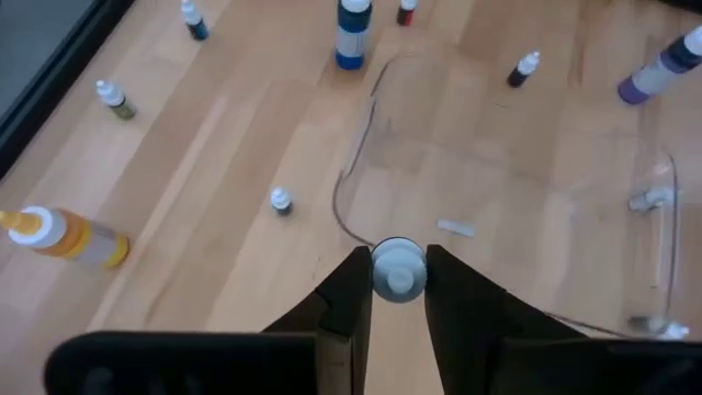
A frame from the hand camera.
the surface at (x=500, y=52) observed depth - 489mm.
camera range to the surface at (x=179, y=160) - 373mm.
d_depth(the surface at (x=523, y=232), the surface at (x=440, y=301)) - 327mm.
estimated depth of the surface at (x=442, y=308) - 68mm.
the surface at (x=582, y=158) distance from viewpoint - 445mm.
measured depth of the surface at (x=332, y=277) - 82mm.
